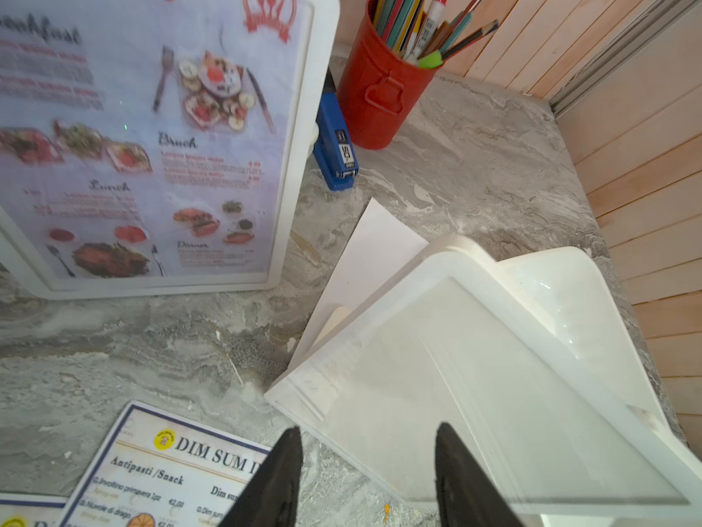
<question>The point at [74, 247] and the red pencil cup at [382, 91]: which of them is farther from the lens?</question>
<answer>the red pencil cup at [382, 91]</answer>
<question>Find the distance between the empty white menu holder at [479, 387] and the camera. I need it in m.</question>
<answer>about 0.13 metres</answer>
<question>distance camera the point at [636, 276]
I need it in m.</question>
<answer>about 0.55 metres</answer>
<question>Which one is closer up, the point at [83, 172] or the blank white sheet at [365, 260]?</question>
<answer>the point at [83, 172]</answer>
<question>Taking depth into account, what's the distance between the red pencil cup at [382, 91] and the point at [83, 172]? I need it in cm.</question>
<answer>about 26 centimetres</answer>
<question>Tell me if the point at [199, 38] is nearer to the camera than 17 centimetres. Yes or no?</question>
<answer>yes</answer>
